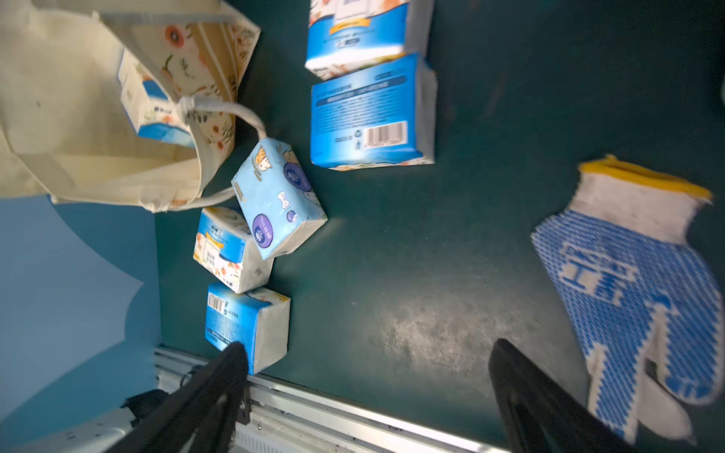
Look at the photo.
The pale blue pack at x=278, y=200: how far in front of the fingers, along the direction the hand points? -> 26.0 cm
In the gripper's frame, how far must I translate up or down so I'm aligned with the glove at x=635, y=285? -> down 4.7 cm
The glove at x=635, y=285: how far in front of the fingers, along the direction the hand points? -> 9.5 cm
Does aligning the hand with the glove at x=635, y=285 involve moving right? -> yes
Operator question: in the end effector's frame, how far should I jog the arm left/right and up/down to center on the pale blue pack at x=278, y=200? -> left 11.9 cm, down 5.1 cm
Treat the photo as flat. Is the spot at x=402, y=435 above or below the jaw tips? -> below
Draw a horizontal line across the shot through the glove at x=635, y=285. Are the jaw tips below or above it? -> below
